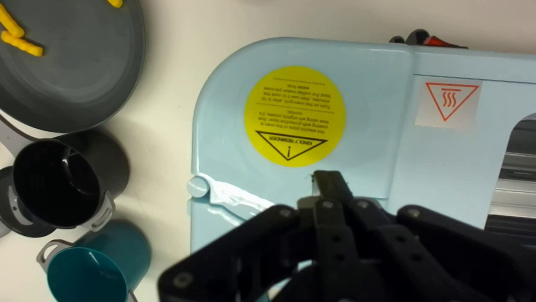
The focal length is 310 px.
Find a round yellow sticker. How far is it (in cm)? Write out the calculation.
Pixel: (295, 115)
Edges: (244, 116), (345, 116)
Apparent span = 345 - 244 = 101 px
Real span ≈ 6.5 cm
Distance from the camera = focal length · real span / apparent span = 310 · 6.5 / 101 = 20.0 cm
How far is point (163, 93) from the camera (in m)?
0.42
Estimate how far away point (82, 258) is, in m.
0.46
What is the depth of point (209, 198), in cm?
22.3
